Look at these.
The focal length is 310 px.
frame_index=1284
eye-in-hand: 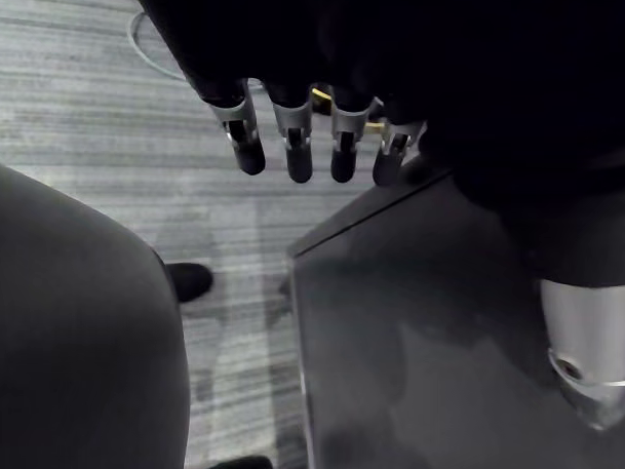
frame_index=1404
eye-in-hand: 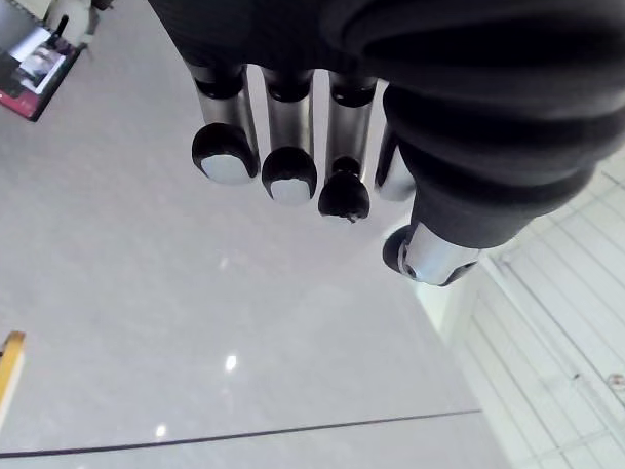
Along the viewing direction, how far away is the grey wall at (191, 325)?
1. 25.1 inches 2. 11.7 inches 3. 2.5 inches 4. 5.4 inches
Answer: 1.
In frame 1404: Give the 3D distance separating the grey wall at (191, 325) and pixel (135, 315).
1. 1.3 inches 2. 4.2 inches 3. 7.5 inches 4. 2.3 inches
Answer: 2.
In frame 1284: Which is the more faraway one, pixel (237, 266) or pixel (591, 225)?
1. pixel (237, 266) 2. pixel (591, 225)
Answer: 1.
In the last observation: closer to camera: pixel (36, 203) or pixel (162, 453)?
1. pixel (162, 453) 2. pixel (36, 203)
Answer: 1.
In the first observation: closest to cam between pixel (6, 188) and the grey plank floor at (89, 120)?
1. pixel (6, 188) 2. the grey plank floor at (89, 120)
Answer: 1.
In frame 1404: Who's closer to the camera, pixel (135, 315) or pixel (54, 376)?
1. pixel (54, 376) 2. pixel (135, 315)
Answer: 1.
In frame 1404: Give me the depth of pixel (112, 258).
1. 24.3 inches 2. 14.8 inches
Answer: 1.
